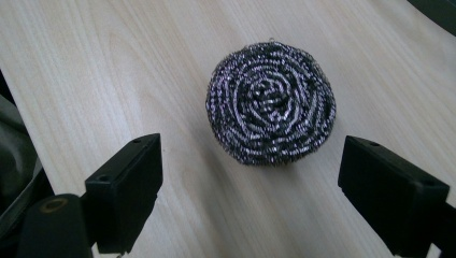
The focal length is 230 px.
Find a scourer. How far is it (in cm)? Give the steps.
Location: (272, 115)
Edges: (208, 119), (330, 88)
Size in the image = √((330 − 208)² + (119 − 88)²) = 126 px
Real size ≈ 5.5 cm
Depth = focal length × real size ÷ size in the image = 230 × 5.5 ÷ 126 = 10.0 cm
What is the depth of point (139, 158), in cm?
7.4
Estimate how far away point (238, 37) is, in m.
0.14
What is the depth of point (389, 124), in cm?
13.5
